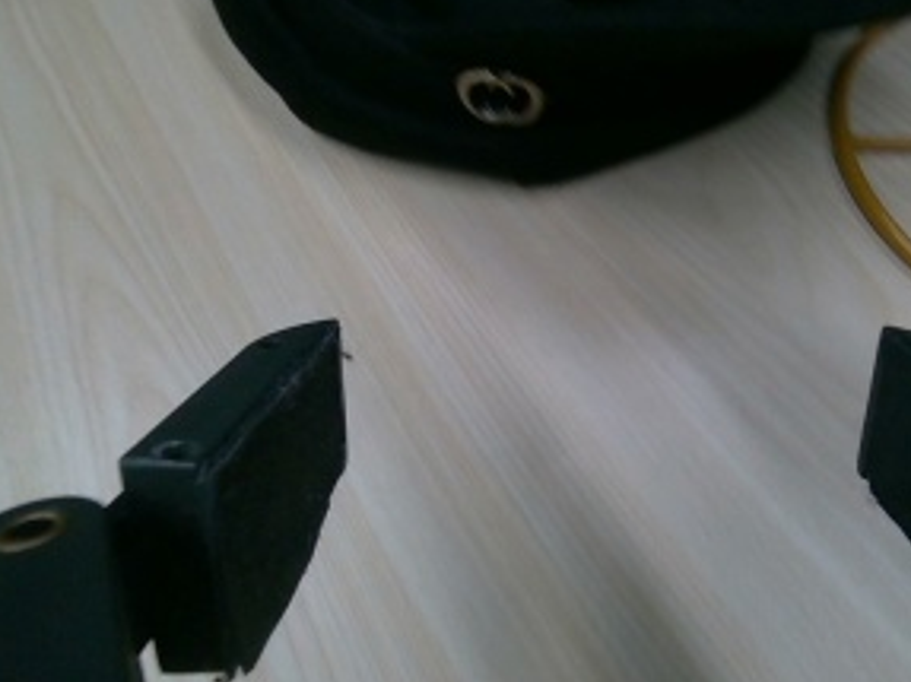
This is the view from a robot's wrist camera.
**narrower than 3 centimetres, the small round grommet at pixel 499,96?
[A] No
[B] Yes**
B

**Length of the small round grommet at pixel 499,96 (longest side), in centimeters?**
2.5 centimetres

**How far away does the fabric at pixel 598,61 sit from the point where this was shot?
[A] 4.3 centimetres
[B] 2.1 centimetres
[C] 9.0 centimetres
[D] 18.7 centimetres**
D

